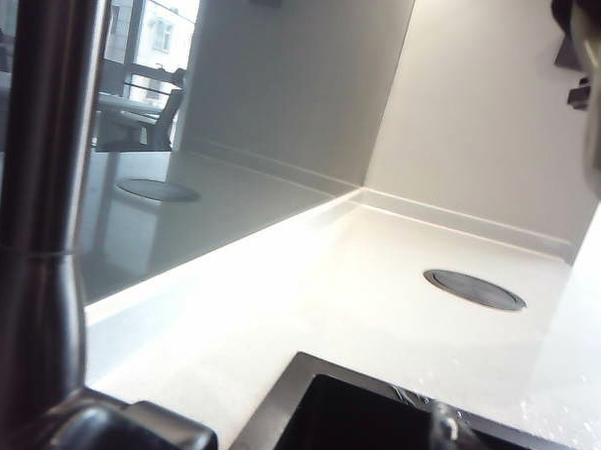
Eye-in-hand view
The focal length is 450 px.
**Question:** How close are the fingertips to the faucet at 39,197, distance-wise?
Options: 4.0 inches | 2.1 inches
**Answer:** 4.0 inches

